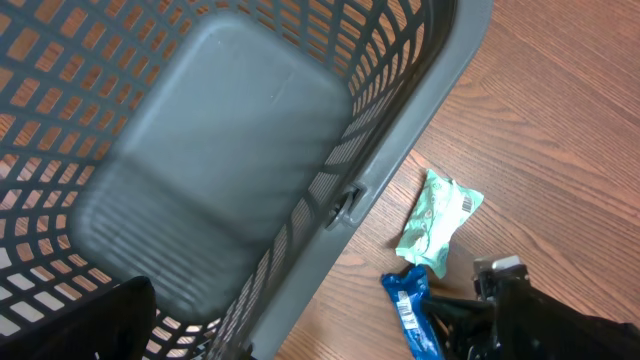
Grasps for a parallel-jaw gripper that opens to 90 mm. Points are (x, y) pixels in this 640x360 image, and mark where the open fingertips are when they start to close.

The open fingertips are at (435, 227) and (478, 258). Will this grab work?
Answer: No

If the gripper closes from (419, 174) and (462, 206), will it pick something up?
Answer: No

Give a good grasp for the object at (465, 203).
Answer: [[413, 202], [455, 235]]

